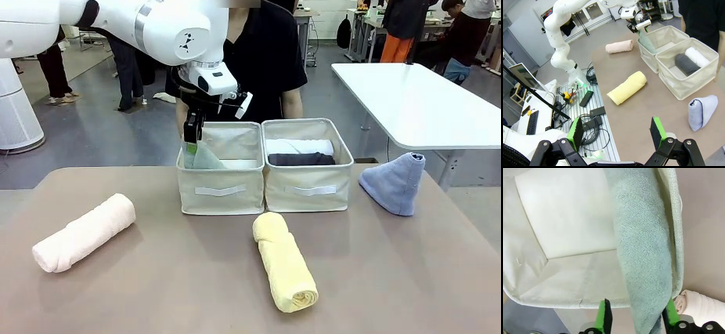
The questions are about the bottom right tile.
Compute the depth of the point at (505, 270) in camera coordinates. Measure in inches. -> 10.3 in
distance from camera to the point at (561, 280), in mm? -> 289 mm
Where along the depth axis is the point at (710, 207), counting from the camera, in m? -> 0.265 m
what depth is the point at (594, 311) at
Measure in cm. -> 45.5 cm
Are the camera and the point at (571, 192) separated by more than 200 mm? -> yes
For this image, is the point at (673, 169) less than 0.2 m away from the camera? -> yes
